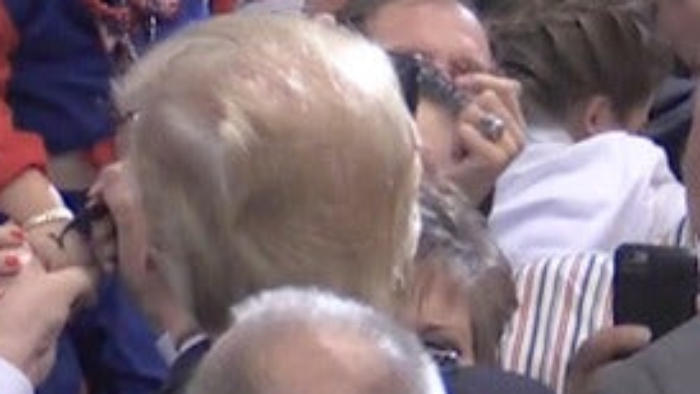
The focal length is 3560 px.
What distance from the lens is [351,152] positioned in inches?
142

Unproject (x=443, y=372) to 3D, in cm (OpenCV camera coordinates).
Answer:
(10, 19, 383)

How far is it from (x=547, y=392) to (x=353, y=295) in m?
0.30

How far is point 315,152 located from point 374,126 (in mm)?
76

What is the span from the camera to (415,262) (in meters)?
4.20

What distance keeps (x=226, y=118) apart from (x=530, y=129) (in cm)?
258

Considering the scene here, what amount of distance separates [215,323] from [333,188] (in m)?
0.18

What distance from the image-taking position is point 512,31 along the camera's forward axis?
6.34 m

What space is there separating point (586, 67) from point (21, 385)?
234cm

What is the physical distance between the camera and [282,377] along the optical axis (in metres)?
3.08

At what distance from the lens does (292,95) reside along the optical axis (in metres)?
3.63

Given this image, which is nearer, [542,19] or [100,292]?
[100,292]

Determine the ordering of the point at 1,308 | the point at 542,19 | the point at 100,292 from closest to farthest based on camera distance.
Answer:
the point at 1,308 → the point at 100,292 → the point at 542,19

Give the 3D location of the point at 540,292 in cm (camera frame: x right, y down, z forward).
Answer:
(27, 14, 516)

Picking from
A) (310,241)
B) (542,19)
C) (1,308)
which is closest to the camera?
(310,241)

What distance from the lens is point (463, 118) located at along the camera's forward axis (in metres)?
5.53

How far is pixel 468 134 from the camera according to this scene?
18.1 ft

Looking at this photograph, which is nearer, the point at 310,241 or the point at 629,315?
the point at 310,241

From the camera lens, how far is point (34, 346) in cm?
418

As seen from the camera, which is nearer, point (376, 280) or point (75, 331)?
point (376, 280)

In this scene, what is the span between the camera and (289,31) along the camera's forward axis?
12.3 feet

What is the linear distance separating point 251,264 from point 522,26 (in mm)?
2806

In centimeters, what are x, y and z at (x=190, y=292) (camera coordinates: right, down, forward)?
(-16, 10, 363)
